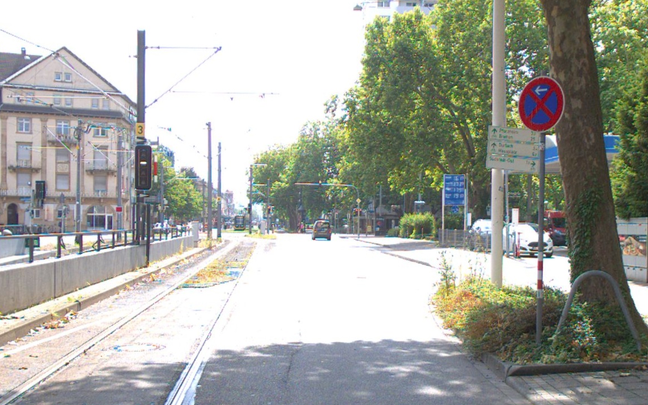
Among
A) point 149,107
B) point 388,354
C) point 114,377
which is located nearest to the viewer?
point 114,377

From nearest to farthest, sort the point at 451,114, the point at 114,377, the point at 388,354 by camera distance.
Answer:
1. the point at 114,377
2. the point at 388,354
3. the point at 451,114

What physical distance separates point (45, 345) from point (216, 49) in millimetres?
18255

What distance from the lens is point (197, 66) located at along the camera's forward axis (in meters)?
28.2

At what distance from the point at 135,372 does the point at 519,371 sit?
393 centimetres

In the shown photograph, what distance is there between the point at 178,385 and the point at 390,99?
6030cm

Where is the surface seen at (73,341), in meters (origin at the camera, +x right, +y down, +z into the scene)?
(-3.23, 1.71, 11.67)

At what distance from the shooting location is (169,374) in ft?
29.9

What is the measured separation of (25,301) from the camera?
14102 mm

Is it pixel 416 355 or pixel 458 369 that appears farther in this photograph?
pixel 416 355

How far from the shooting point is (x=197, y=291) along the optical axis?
20.1 metres

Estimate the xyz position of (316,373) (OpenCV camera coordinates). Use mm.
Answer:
(-76, 1705, 9429)

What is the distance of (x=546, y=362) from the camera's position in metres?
9.40

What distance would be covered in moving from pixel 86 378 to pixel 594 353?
17.3 feet

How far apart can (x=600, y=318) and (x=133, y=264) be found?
57.4ft

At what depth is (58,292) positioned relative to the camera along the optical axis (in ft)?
53.5

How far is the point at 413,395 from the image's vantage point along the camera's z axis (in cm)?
834

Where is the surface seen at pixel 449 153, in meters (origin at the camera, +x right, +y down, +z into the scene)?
(9.64, -3.62, 69.54)

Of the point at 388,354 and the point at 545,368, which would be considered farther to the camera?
the point at 388,354

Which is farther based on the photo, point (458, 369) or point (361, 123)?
point (361, 123)

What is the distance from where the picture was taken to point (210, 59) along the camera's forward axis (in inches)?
1119

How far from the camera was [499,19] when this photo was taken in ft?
56.1

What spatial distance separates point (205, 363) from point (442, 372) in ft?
8.41
